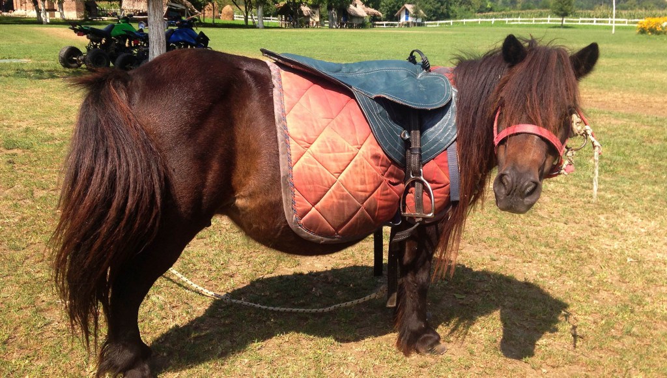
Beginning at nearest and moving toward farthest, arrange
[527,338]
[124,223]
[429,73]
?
[124,223] → [429,73] → [527,338]

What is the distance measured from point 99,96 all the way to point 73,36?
27707 mm

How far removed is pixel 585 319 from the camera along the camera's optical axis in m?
3.59

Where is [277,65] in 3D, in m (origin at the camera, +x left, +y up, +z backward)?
(0.30, 0.67, -2.59)

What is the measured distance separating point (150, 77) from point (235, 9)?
75775 mm

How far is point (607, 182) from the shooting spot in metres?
6.39

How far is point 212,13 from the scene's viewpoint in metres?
65.9

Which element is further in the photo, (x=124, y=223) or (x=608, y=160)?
(x=608, y=160)

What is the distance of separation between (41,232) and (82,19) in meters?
49.4

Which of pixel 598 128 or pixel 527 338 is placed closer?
pixel 527 338

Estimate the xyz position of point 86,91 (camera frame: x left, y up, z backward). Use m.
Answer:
(1.22, 0.48, -2.34)

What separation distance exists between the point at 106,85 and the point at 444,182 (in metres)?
1.80

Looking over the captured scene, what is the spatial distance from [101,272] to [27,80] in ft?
36.4

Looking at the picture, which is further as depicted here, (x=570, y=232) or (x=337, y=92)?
(x=570, y=232)

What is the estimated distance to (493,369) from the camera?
302cm

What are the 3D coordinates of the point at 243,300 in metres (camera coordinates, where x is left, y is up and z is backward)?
(0.70, -0.86, -3.68)

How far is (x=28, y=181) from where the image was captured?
204 inches

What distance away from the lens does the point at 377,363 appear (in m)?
3.03

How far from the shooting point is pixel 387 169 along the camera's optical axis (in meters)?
2.56

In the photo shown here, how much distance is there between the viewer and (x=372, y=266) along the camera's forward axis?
4289 millimetres

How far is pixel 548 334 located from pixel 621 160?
4973mm

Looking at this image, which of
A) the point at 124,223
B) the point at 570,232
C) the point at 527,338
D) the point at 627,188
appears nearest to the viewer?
the point at 124,223

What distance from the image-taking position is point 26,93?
31.5 feet
